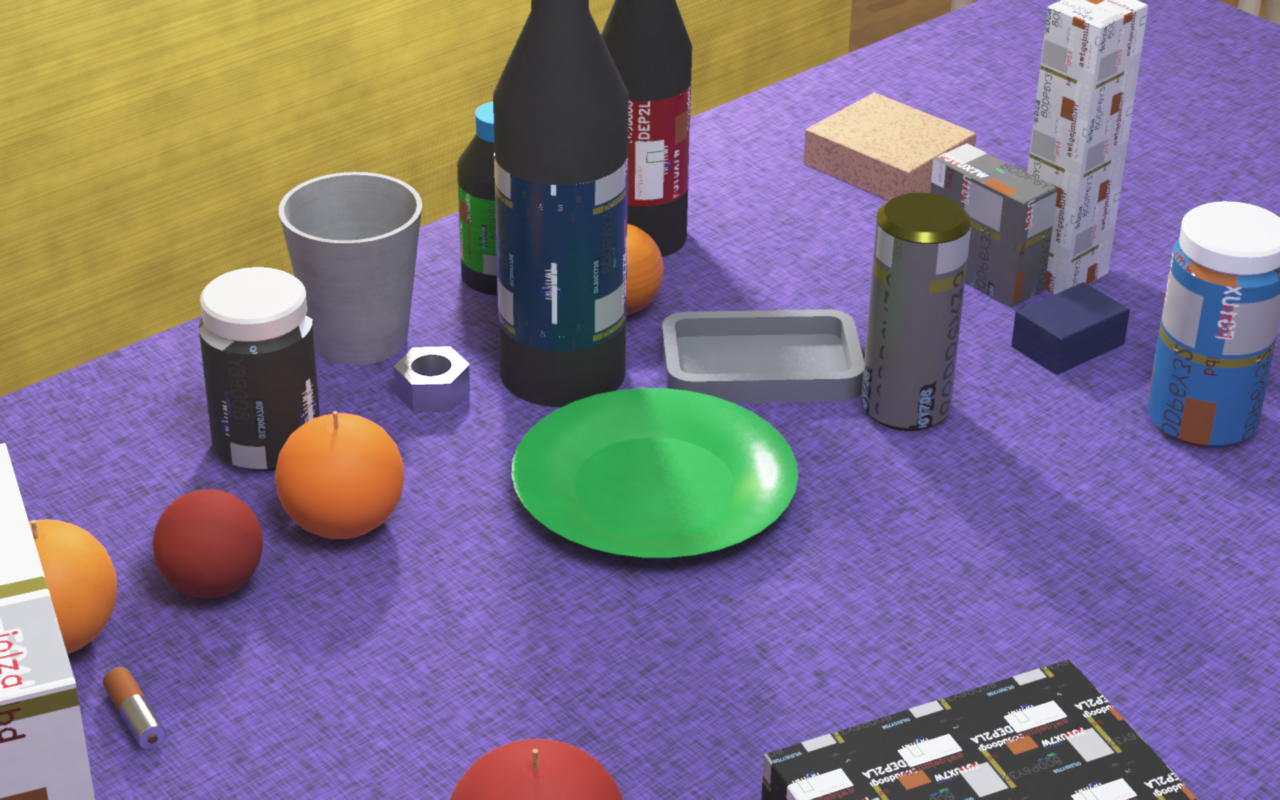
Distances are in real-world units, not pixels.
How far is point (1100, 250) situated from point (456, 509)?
470 millimetres

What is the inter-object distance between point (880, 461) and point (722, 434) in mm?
92

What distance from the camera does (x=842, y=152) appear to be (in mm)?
1580

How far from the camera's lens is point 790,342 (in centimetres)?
141.7

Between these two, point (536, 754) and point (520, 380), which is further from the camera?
point (520, 380)

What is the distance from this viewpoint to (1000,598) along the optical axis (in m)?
1.220

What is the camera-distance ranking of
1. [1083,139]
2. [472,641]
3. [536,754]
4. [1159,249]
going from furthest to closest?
[1159,249] → [1083,139] → [472,641] → [536,754]

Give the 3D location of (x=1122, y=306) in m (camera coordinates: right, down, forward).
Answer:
(0.296, -0.057, 1.411)

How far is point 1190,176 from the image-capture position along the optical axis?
1.604m

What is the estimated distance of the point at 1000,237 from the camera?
56.77 inches

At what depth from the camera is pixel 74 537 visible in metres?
1.153

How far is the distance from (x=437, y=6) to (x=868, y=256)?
504mm

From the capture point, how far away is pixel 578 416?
133.1 cm

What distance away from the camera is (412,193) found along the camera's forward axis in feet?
4.533

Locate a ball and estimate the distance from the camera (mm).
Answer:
[207,543], 1176 mm

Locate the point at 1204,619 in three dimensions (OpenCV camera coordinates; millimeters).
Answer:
(296, 115, 1208)

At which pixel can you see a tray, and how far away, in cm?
(764, 355), 140.5 cm

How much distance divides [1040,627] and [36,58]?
0.833 metres

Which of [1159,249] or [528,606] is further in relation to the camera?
[1159,249]
